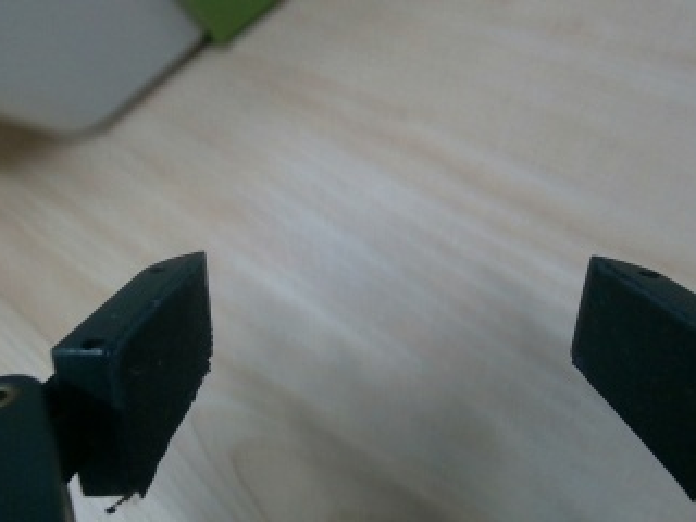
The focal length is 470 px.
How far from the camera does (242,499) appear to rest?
119 mm

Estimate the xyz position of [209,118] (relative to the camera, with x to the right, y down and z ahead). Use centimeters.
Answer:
(-5.5, -5.7, 18.7)

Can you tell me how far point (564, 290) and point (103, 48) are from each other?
0.178 metres

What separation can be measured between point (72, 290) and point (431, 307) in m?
0.114

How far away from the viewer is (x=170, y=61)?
19.6cm

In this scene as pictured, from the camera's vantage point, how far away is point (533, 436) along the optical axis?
0.126m

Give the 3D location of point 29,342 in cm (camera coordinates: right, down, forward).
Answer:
(-9.6, 2.5, 14.1)

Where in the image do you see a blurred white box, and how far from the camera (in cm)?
(27, 55), 14.9 cm

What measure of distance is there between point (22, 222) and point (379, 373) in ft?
0.440

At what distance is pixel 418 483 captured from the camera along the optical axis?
120 millimetres

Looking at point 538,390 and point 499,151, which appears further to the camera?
point 499,151

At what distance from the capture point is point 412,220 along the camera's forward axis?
16.0cm

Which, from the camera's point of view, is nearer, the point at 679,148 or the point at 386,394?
the point at 386,394

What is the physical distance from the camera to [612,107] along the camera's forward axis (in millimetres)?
185

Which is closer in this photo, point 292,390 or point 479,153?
point 292,390

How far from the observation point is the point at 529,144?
0.177 m

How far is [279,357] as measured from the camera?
13.8 centimetres

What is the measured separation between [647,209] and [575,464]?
0.091m

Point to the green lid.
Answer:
(227, 18)
